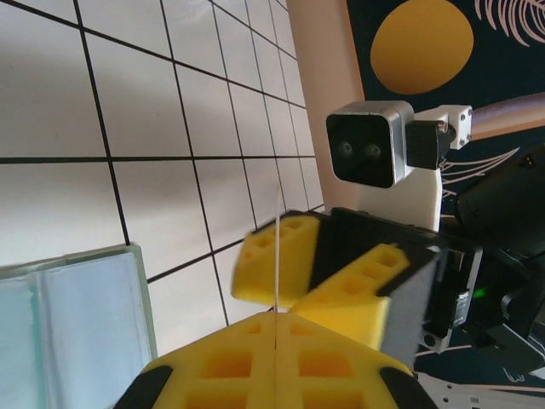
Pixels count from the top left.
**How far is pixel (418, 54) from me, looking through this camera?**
about 64.7 centimetres

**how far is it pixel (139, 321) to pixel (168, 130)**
about 17.1 centimetres

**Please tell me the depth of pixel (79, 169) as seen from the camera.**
about 23.2 centimetres

